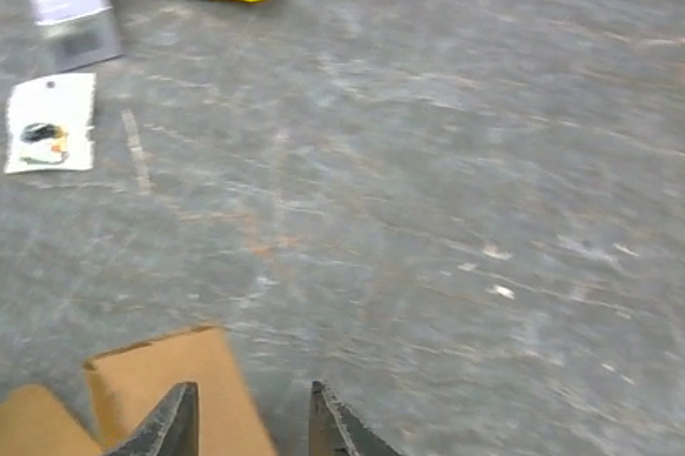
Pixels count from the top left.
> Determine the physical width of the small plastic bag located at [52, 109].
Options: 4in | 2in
2in
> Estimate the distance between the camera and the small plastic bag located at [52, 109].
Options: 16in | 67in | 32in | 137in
16in
